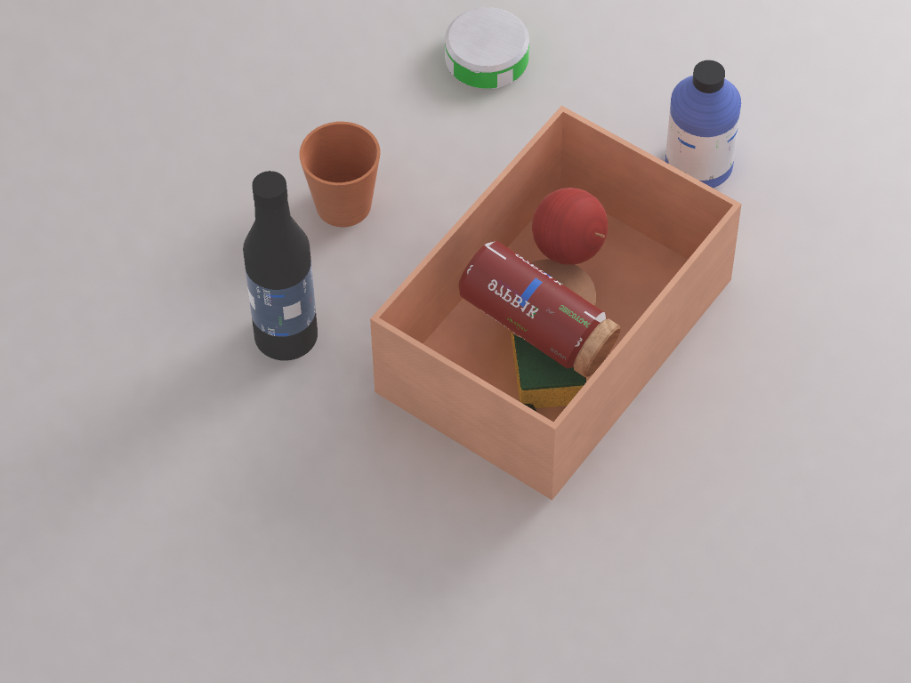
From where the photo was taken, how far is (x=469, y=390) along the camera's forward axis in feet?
7.51

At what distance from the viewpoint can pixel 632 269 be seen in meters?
2.48

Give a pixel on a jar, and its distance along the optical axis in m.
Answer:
(538,309), 2.323 m

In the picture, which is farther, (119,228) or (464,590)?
(119,228)

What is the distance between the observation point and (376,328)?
2.31 metres

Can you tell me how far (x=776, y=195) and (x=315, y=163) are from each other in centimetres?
45.0

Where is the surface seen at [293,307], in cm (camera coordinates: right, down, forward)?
(-14.8, -3.1, 236.2)

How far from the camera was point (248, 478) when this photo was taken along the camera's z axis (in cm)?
235.8

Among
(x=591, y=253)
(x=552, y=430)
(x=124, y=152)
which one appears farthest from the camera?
(x=124, y=152)

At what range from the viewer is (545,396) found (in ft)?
7.79

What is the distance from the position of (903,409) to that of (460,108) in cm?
54.4

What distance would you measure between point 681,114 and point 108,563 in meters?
0.68

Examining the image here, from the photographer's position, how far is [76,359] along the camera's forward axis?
2432 millimetres

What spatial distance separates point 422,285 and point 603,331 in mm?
173

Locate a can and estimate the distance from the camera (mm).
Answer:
(487,48), 2596 mm

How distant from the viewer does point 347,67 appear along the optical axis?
262.9 centimetres

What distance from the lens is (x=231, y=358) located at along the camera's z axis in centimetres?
243.1

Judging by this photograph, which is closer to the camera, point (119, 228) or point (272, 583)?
point (272, 583)

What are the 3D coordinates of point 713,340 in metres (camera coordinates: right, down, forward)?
(0.243, -0.001, 2.438)
